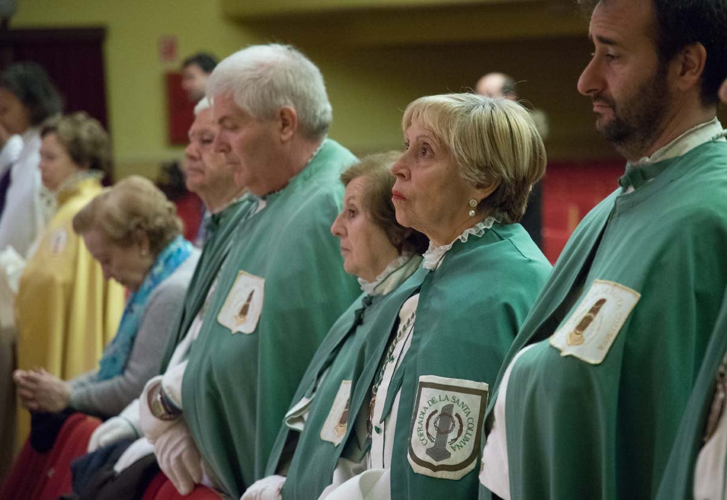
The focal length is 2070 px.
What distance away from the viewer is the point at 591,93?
11.7ft

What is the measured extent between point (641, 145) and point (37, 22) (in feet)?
68.3

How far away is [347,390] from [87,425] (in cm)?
289

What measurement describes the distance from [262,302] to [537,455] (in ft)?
7.85

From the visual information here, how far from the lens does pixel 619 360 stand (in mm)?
3236

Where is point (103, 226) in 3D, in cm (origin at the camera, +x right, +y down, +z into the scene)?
(-98, -9, 783)

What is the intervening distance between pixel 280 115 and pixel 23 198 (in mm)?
5183

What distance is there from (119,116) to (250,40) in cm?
179

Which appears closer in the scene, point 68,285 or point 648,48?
point 648,48

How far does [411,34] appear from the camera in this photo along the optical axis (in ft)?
82.4

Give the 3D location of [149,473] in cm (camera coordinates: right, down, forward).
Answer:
(-66, 69, 641)

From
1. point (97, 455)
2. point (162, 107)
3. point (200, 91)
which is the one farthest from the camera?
point (162, 107)

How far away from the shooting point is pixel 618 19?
3461mm

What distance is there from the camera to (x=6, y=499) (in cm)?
791

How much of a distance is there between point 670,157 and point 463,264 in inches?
36.0

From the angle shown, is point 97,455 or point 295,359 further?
point 97,455

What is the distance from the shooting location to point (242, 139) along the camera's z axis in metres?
6.16

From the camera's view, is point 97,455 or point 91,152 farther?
point 91,152

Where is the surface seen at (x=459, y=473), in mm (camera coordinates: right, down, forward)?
(185, 432, 4004)

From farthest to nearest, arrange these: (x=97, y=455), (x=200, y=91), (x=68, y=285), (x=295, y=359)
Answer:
(x=200, y=91) → (x=68, y=285) → (x=97, y=455) → (x=295, y=359)

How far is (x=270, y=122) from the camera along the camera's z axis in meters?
6.16

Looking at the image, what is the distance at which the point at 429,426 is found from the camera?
13.2 ft

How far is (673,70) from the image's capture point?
3400 millimetres
